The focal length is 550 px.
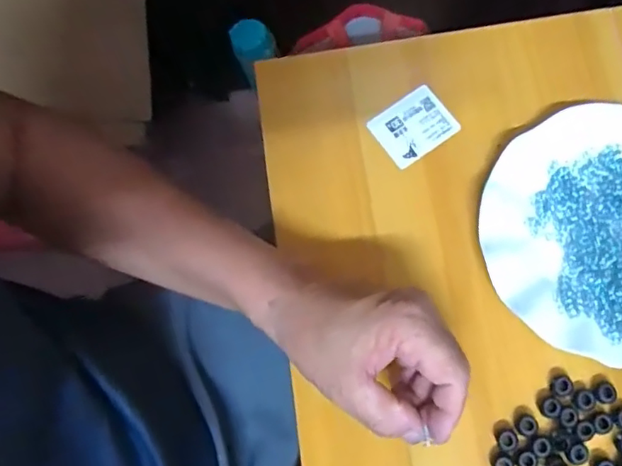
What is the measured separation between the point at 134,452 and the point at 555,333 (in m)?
0.28

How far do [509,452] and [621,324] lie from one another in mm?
117

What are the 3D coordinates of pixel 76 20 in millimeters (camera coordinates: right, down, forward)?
(-266, -247, 741)

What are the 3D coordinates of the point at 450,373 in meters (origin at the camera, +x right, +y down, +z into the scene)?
(0.078, 0.079, 0.290)

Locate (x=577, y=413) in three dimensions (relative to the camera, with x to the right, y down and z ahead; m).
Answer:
(0.181, 0.124, 0.337)

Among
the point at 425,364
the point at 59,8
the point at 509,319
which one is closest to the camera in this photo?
the point at 425,364

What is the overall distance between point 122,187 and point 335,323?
16.3 centimetres

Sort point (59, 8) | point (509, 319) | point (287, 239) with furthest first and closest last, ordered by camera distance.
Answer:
1. point (59, 8)
2. point (287, 239)
3. point (509, 319)

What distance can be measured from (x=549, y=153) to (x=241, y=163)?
30.15 inches

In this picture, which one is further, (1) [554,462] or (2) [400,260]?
(2) [400,260]

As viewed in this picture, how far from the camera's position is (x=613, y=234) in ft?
1.19

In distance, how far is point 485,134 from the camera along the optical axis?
1.390 feet

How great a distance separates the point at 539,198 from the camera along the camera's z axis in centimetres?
38.6

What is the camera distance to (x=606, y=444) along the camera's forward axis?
0.33m

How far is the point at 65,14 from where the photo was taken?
733mm

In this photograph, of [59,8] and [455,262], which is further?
[59,8]

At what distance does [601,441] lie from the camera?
1.081ft

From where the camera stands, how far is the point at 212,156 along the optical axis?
1.08 metres

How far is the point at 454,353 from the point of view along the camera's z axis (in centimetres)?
29.3

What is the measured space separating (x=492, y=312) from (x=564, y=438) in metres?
0.10

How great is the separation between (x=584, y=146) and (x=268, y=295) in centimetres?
25.7

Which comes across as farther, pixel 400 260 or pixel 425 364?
pixel 400 260

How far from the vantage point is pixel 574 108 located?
15.22 inches
